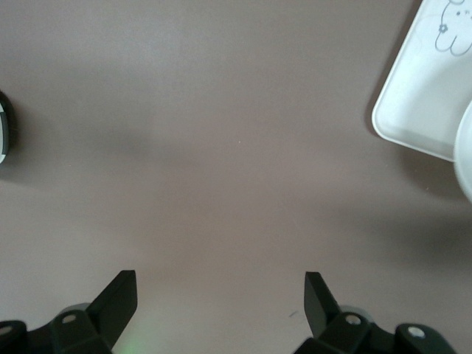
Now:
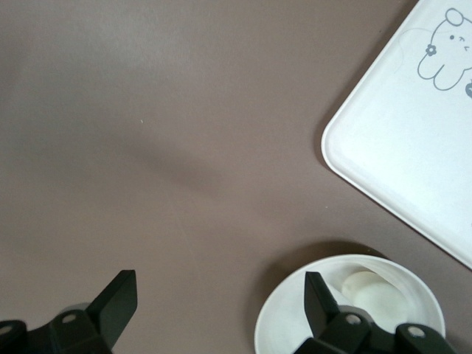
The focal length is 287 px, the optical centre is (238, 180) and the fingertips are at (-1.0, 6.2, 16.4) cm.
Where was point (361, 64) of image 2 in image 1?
[388, 56]
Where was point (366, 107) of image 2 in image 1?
[400, 85]
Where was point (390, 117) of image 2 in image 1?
[422, 87]
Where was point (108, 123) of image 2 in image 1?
[218, 150]
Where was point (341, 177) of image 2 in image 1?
[392, 141]
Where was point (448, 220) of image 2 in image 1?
out of view
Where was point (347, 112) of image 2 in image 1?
[387, 93]
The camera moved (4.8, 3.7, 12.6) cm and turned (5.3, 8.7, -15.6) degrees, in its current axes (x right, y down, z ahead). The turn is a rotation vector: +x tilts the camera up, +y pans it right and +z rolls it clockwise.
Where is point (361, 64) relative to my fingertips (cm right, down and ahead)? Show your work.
Match in image 1: (388, 56)
Lens distortion: small
Without the rotation = (388, 56) rotated by (-5.3, -8.7, 15.6) degrees = (355, 128)
Disparity in y = 128 - 64 = 64 px
Pixels from centre = 128 - 180 = -52 px
Depth = (focal length × move down - pixels from centre × move ahead) / disparity = (287 × 3.7 - (-52) × 12.6) / 64 = (1061.9 - (-655.2)) / 64 = 1717.1 / 64 = 26.8 cm
Right of the camera = (x - centre x) × depth / focal length = (361 - 238) × 26.8 / 287 = 11.5 cm
Down from the camera = (y - centre y) × depth / focal length = (64 - 180) × 26.8 / 287 = -10.8 cm
From the fingertips = (right, down, depth) - fingertips = (11.5, -10.8, 26.8) - (-1.0, 6.2, 16.4) = (12.5, -17.0, 10.4) cm
Between the fingers? no
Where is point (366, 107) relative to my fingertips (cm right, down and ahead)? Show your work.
Match in image 1: (400, 85)
Lens distortion: small
Without the rotation = (400, 85) rotated by (-5.3, -8.7, 15.6) degrees = (359, 156)
Disparity in y = 156 - 107 = 49 px
Pixels from centre = 156 - 180 = -24 px
Depth = (focal length × move down - pixels from centre × move ahead) / disparity = (287 × 3.7 - (-24) × 12.6) / 49 = (1061.9 - (-302.4)) / 49 = 1364.3 / 49 = 27.8 cm
Right of the camera = (x - centre x) × depth / focal length = (366 - 238) × 27.8 / 287 = 12.4 cm
Down from the camera = (y - centre y) × depth / focal length = (107 - 180) × 27.8 / 287 = -7.1 cm
From the fingertips = (right, down, depth) - fingertips = (12.4, -7.1, 27.8) - (-1.0, 6.2, 16.4) = (13.4, -13.3, 11.4) cm
Between the fingers? no
